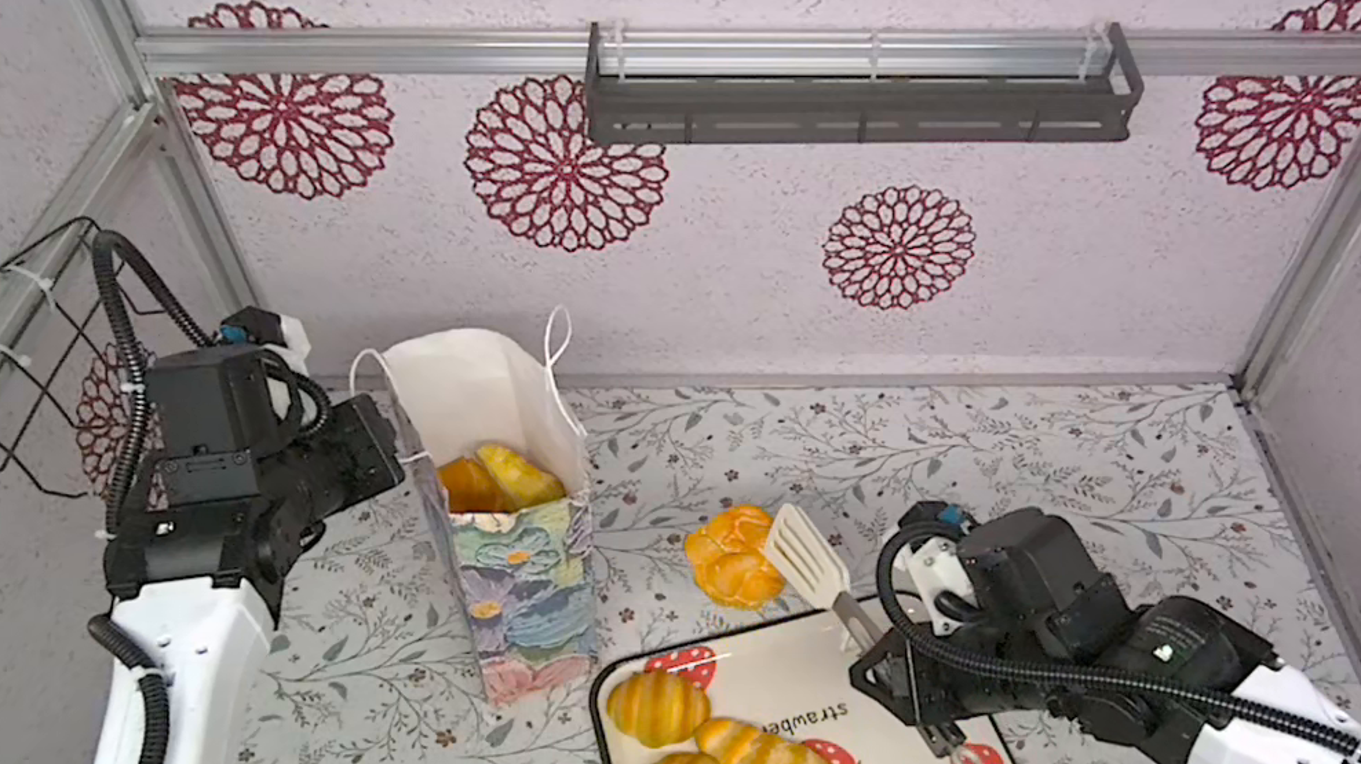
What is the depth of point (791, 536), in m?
0.818
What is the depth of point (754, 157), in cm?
105.4
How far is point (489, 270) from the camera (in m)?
1.157
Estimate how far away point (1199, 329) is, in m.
1.244
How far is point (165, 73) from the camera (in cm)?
95.1
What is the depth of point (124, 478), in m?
0.564
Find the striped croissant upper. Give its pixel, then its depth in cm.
(517, 478), 95.2 cm
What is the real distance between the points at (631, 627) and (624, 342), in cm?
38.0
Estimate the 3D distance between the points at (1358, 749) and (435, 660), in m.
0.780
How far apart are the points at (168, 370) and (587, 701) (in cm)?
51.4
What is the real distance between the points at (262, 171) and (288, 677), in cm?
51.7
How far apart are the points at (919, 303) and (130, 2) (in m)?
0.848
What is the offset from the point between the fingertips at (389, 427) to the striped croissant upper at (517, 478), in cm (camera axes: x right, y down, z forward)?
6.7, 3.9, 15.9
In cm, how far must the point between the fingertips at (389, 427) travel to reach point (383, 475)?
10.9
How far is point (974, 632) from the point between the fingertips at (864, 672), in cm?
12.9
